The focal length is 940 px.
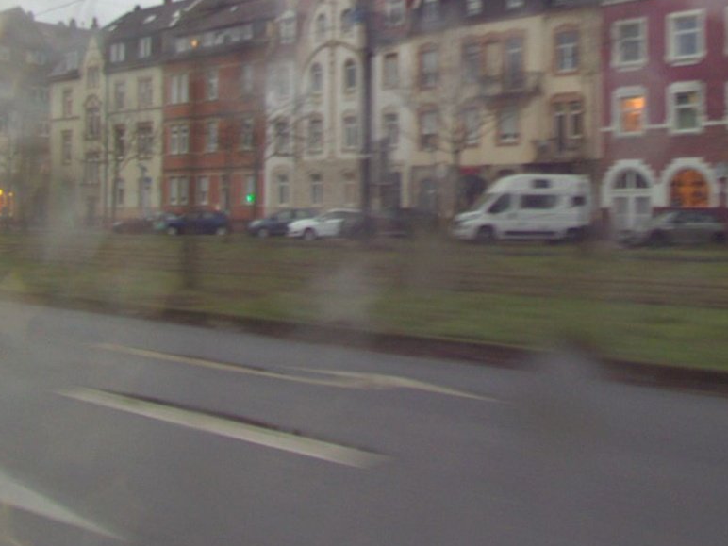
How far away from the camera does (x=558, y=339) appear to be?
8693mm

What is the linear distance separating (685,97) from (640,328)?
34.4 meters

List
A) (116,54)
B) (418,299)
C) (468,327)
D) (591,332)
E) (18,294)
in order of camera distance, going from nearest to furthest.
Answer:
(591,332)
(468,327)
(418,299)
(18,294)
(116,54)

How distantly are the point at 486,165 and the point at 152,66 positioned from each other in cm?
3081

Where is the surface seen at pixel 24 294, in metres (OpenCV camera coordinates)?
(-5.19, 0.30, 14.76)

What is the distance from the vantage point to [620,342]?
8378 millimetres

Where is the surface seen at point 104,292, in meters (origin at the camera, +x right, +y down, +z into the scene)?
(-4.16, 0.29, 15.43)

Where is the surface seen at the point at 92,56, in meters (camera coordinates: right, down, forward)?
(-21.21, -16.54, 73.42)

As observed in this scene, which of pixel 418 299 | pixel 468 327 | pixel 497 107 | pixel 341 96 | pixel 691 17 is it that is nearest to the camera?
pixel 468 327

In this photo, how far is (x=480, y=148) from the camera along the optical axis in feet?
157

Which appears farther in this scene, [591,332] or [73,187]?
[73,187]

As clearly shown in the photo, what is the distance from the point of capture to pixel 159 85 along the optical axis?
67772mm

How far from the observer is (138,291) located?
15.4 metres

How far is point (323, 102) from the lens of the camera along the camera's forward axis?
56.3 meters

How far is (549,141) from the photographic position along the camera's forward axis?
45702 millimetres

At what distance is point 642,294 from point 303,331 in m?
7.27

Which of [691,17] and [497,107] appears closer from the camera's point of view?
[691,17]

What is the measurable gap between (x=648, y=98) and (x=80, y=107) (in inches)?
1918

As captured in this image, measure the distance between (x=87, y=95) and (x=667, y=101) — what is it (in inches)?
1909

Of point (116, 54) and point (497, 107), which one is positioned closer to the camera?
point (497, 107)

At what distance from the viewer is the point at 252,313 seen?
36.0 feet

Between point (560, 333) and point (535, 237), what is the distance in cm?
2683

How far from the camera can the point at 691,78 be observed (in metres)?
40.6
